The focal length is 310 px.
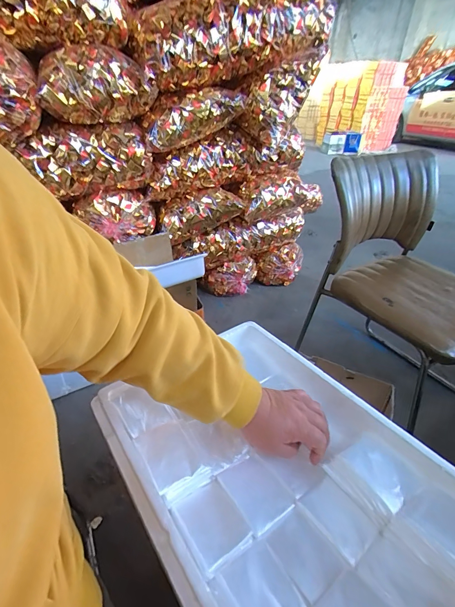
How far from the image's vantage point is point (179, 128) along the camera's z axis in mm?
1054

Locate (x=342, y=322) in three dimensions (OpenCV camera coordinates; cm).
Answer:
(52.2, 8.6, 142.5)

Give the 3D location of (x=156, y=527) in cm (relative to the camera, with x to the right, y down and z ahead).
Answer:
(-7.3, 23.2, 32.4)

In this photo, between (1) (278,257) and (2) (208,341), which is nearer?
(2) (208,341)

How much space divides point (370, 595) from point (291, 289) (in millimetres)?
1481

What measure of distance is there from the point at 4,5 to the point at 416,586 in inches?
56.13

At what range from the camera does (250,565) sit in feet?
1.117

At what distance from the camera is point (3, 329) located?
5.76 inches

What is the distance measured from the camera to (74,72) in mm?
898

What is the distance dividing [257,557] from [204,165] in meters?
1.184

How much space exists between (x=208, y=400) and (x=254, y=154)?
1.172 meters

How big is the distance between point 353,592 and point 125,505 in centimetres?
64.1

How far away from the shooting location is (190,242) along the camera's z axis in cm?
132.4

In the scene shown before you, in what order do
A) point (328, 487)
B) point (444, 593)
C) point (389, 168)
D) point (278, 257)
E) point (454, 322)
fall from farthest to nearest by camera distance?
point (278, 257)
point (389, 168)
point (454, 322)
point (328, 487)
point (444, 593)

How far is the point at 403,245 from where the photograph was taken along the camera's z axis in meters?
1.116

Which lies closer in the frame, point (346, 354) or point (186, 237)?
point (186, 237)

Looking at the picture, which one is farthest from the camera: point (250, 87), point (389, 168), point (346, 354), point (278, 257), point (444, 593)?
point (278, 257)

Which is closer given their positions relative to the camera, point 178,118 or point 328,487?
point 328,487

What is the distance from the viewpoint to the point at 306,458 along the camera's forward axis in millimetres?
443

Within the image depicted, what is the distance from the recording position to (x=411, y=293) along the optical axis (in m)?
0.945

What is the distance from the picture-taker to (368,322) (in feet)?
4.474

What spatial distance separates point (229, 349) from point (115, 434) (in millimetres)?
192

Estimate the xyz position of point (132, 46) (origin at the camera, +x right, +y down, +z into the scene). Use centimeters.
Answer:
(-30.3, -82.5, 100.7)
